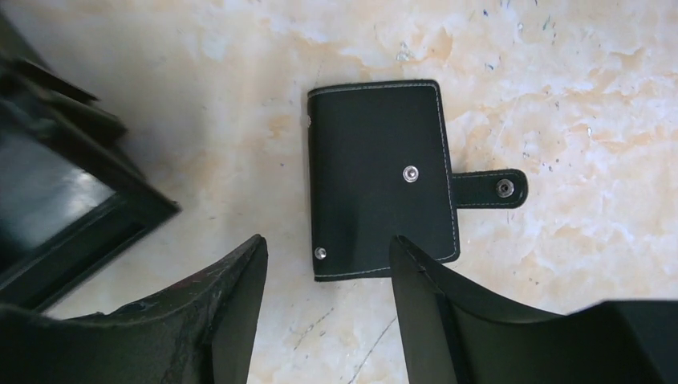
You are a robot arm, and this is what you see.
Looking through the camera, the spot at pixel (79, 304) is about 7.2 inches away.
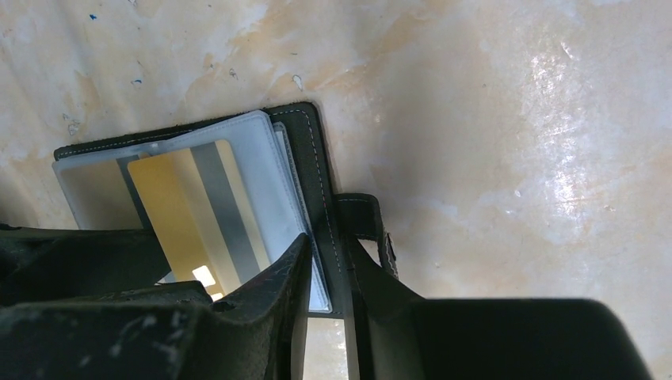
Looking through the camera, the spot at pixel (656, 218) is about 4.6 inches away.
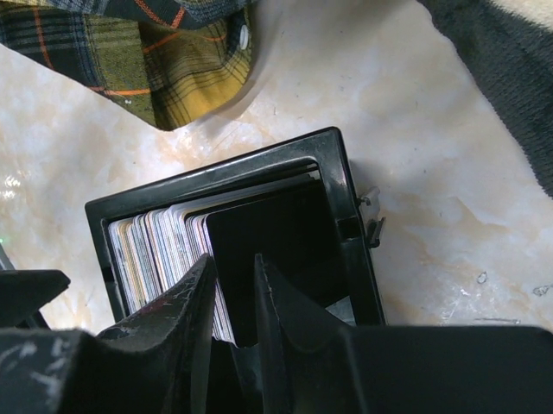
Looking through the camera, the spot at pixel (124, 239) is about 6.4 inches away.
